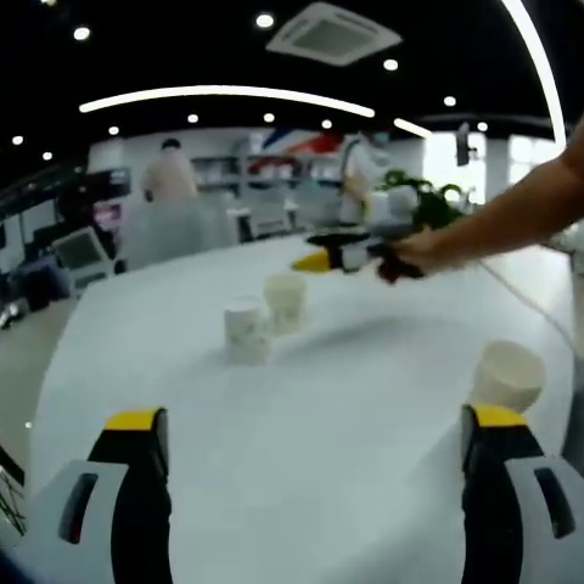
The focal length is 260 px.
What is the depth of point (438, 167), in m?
4.921
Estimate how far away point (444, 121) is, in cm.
420.1
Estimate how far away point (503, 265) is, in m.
0.787
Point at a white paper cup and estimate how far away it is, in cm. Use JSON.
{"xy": [285, 288], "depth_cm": 40.6}
